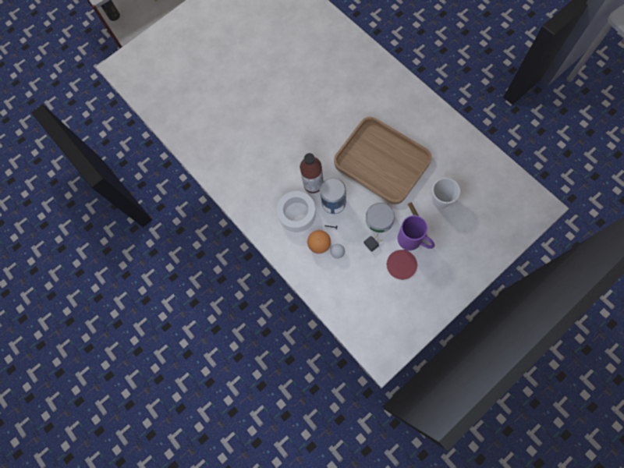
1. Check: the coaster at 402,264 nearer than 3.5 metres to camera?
Yep.
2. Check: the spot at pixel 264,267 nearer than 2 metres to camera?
Nope.
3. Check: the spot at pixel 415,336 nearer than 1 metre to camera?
Nope.
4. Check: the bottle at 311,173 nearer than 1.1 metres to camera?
Nope.
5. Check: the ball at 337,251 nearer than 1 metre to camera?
Nope.
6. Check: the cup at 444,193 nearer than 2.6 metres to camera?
Yep.
